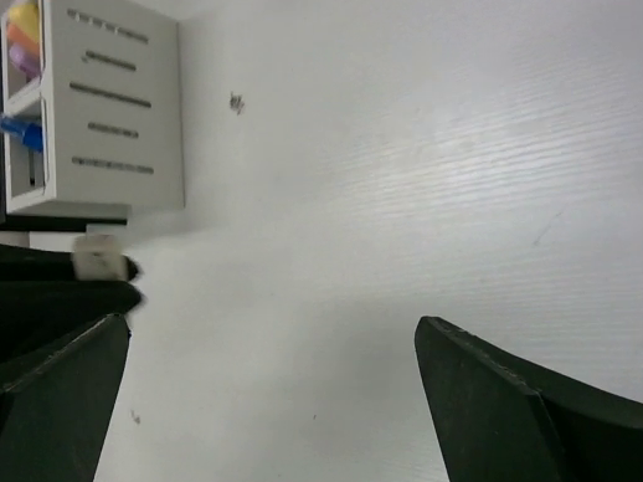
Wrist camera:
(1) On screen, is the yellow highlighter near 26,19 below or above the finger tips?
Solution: In the image, the yellow highlighter near 26,19 is above the finger tips.
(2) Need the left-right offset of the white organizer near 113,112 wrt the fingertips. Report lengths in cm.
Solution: 13.8 cm left.
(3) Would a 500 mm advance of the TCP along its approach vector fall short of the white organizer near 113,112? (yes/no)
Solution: no
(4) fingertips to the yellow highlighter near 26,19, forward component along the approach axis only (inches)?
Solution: About 13.2 in.
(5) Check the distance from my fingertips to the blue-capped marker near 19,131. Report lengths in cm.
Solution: Estimated at 38.6 cm.
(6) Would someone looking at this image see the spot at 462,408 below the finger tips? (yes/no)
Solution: Yes.
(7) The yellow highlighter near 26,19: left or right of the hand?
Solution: I'm going with left.
